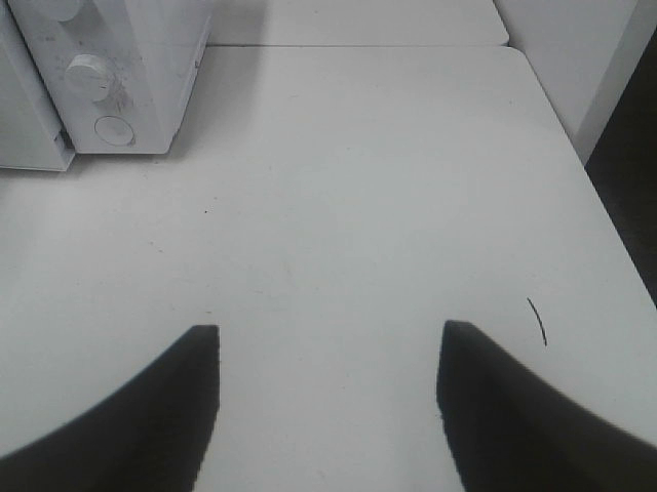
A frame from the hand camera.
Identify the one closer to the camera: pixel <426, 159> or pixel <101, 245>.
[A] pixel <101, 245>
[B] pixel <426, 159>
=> [A] pixel <101, 245>
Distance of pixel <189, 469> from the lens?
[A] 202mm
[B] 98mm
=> [B] 98mm
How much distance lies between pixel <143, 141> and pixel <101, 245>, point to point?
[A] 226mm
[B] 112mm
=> [B] 112mm
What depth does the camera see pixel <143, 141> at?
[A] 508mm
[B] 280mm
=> [A] 508mm
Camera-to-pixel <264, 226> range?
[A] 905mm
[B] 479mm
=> [B] 479mm
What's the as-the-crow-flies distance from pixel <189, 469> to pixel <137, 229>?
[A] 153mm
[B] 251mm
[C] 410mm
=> [C] 410mm
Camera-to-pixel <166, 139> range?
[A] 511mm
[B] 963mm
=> [A] 511mm
